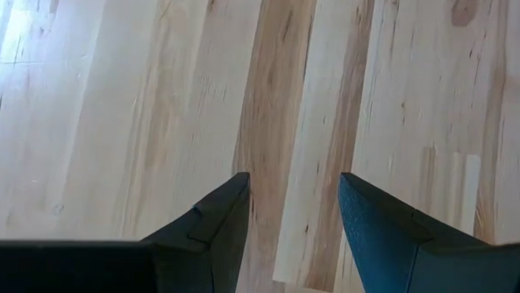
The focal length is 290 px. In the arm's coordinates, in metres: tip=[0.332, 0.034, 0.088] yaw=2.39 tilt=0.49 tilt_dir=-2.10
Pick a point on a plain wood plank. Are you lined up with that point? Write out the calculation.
Plain wood plank: at (46, 26)
Going straight down, the gripper lands at: (303, 181)
Offset right in the image ≈ -0.221 m
Offset up in the image ≈ 0.133 m
Image right, in the arm's axes = (cos(yaw), sin(yaw)) = (cos(2.39), sin(2.39)) = (-0.731, 0.683)
Image up, in the arm's axes = (-sin(yaw), cos(yaw)) = (-0.683, -0.731)
Move = offset right × image right + offset up × image up = -0.221 × (-0.731, 0.683) + 0.133 × (-0.683, -0.731) = (0.071, -0.248) m
Target = tip + move = (0.332, 0.034) + (0.071, -0.248) = (0.403, -0.214) m
Length of the move = √(0.071² + (-0.248)²) = 0.258 m
Lined up (within 0.02 m)? 0.258 ≥ 0.02, so no
